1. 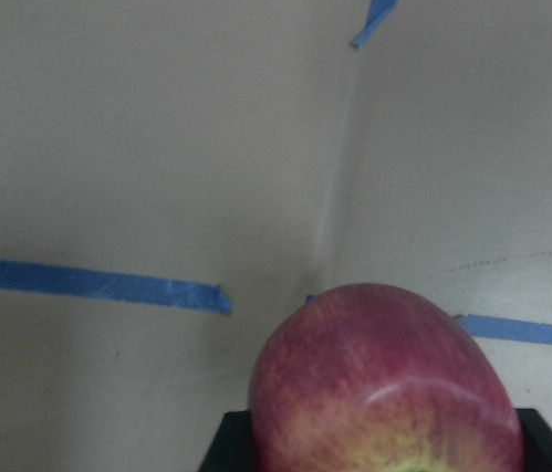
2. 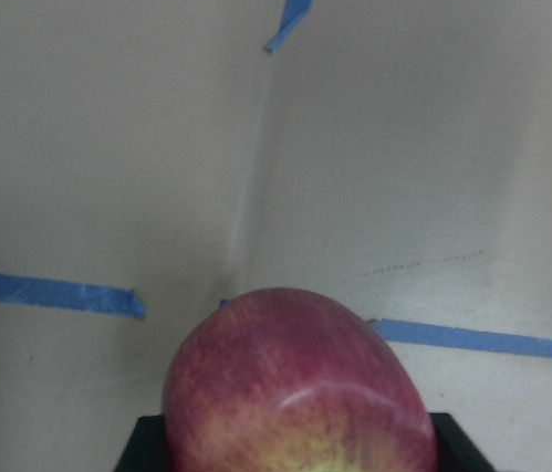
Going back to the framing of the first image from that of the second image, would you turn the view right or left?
left
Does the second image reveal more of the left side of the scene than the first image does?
no
